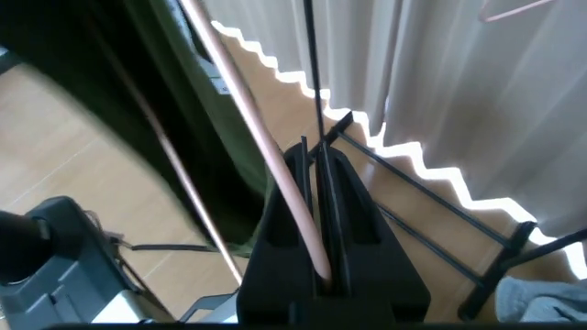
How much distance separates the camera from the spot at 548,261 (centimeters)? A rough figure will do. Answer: Estimated at 90 centimeters.
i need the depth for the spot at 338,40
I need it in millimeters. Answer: The spot at 338,40 sits about 888 millimeters away.
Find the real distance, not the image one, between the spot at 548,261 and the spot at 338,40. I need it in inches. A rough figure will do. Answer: Around 36 inches, point to point.
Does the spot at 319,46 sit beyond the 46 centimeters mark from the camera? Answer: Yes
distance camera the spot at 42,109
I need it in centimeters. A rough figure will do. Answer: I'd say 167 centimeters.
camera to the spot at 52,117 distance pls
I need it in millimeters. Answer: Its depth is about 1622 millimeters.
